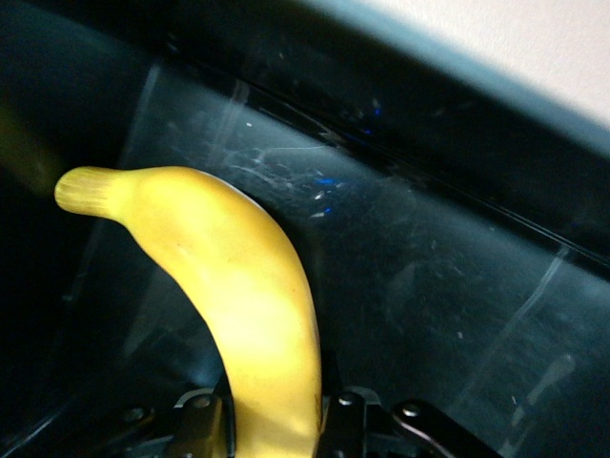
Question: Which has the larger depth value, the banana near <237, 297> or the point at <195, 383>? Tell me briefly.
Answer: The point at <195, 383> sits farther back.

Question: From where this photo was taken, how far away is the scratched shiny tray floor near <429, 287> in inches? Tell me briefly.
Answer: The scratched shiny tray floor near <429, 287> sits about 6.3 inches away.

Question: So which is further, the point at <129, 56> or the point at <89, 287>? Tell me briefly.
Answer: Probably the point at <89, 287>.

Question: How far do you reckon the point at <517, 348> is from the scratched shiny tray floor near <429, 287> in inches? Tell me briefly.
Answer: ~1.9 inches

